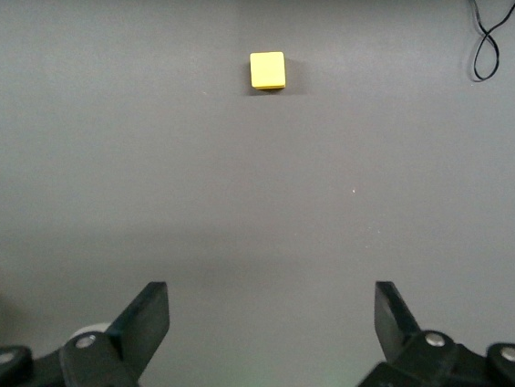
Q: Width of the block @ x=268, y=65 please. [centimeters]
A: 5.1 cm.
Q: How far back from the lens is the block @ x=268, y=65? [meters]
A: 0.533 m.
